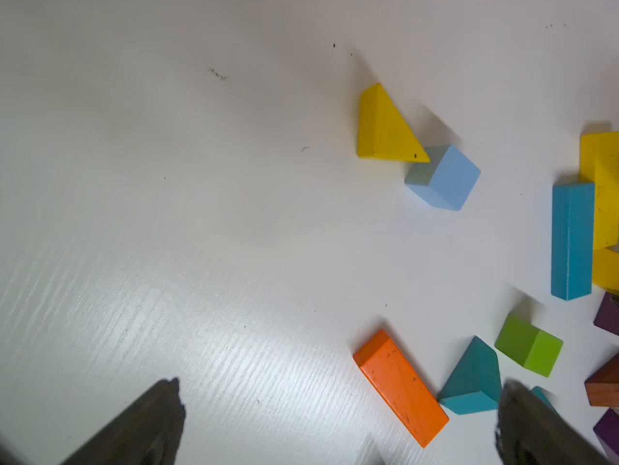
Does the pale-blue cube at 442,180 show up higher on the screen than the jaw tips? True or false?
True.
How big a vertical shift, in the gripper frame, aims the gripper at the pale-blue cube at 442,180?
Move 1.5 centimetres up.
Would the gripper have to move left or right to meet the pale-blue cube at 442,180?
Right, no doubt.
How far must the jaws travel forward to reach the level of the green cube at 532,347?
11.3 centimetres forward.
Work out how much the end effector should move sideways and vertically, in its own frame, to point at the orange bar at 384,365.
The alignment correction needed for the orange bar at 384,365 in the gripper frame is 3.1 centimetres to the right and 10.1 centimetres down.
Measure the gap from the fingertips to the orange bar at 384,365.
14.1 centimetres.
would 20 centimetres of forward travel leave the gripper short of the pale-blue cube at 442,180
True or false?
false
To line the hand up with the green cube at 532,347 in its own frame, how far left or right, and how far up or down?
The in-plane displacement from the gripper axis to the green cube at 532,347 amounts to 14.5 centimetres to the right and 10.6 centimetres down.
